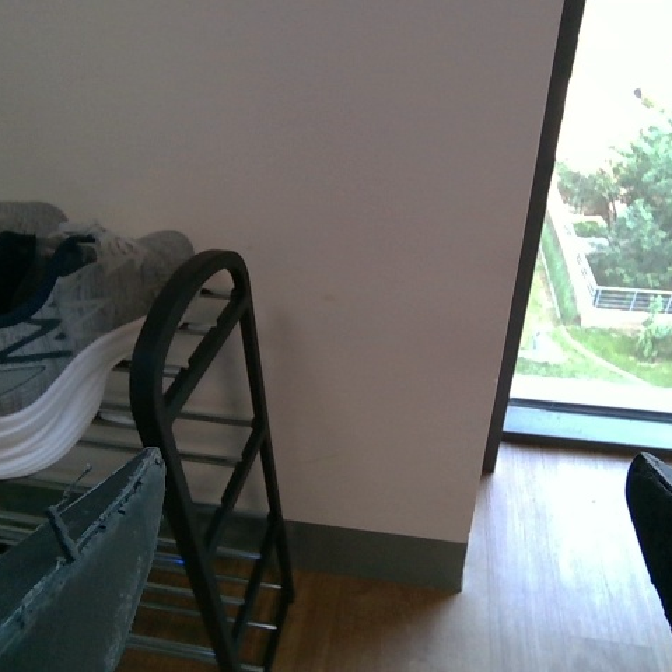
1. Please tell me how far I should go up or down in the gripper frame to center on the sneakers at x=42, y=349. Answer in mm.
92 mm down
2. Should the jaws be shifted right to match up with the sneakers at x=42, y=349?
no
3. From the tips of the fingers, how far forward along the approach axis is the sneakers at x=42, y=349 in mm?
196 mm
